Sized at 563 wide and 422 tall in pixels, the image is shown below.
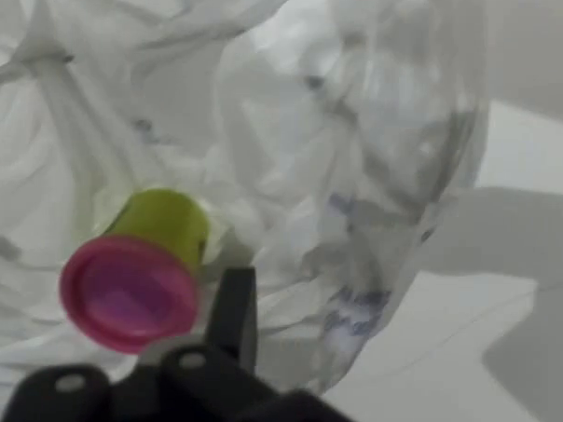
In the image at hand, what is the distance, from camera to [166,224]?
270mm

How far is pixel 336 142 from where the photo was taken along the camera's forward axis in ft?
0.865

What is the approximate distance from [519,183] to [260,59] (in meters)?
0.115

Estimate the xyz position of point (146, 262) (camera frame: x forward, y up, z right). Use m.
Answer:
(0.250, -0.018, -0.049)

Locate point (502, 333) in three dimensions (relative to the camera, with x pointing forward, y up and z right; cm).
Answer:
(30.9, -5.6, 10.1)

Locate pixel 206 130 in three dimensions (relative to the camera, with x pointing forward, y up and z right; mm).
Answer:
(268, 31, -29)

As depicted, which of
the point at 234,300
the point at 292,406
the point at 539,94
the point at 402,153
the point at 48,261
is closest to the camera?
the point at 292,406

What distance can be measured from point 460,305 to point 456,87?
125mm

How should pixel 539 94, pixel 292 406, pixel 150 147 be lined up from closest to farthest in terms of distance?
pixel 292 406, pixel 539 94, pixel 150 147

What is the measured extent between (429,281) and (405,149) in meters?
0.109

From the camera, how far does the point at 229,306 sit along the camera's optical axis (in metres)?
0.136

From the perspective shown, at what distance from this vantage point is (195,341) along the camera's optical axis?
0.122 metres

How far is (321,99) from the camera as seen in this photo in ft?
0.842

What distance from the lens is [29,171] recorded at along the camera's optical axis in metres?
0.291

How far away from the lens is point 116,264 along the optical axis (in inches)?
9.93

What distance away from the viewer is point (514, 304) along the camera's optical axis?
30.1 cm

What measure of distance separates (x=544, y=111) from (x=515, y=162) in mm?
23

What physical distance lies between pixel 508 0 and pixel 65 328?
23.4 centimetres

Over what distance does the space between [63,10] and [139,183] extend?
7.4cm

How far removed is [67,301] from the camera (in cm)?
26.1

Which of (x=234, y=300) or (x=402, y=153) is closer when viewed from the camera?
(x=234, y=300)

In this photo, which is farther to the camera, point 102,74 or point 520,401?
point 520,401

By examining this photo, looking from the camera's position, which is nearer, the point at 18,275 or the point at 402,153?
the point at 402,153
